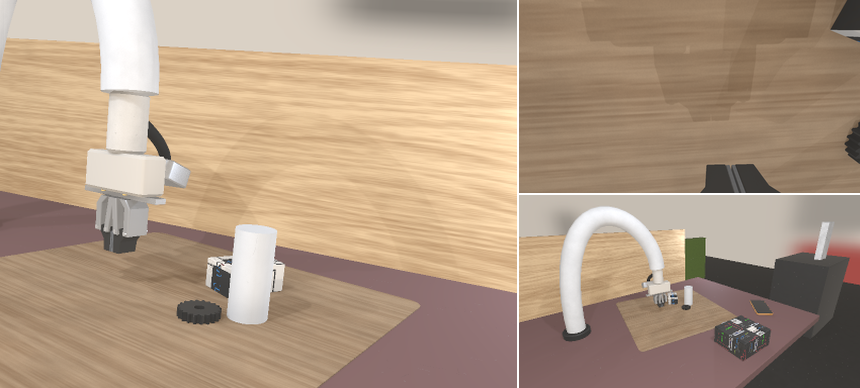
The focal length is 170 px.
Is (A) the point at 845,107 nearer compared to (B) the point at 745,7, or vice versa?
(B) the point at 745,7

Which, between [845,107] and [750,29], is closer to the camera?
[750,29]

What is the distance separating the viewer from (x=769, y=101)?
0.381ft

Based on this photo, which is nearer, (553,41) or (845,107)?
(553,41)

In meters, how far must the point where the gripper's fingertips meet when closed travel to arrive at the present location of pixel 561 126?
0.11

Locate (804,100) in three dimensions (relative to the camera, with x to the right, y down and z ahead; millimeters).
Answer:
(78, 3, 117)

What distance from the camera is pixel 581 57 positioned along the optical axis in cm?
10.0

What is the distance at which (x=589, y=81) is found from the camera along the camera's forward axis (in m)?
0.10

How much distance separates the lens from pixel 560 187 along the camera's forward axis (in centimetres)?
13.4

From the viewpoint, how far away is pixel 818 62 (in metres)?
0.11

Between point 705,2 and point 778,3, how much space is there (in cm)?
4.0

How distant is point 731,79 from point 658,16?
0.06 metres

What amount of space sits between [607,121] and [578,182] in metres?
0.06

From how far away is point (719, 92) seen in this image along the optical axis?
112mm

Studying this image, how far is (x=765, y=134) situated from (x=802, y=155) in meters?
0.04

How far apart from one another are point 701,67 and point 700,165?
0.08 m

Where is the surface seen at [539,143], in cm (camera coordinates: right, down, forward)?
(-10.3, 3.2, 11.9)

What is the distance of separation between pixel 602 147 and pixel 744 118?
10.2 centimetres

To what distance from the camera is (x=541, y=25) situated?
9.3cm

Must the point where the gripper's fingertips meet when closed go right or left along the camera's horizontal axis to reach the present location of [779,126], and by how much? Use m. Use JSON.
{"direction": "right", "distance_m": 0.044}

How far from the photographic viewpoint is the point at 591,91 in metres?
0.11

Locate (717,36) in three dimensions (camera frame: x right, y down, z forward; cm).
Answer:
(1.6, -3.4, 9.9)

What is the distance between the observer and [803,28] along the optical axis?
100 millimetres

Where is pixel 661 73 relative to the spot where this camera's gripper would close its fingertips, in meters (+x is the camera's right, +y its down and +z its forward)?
(-0.037, -0.059, 0.015)
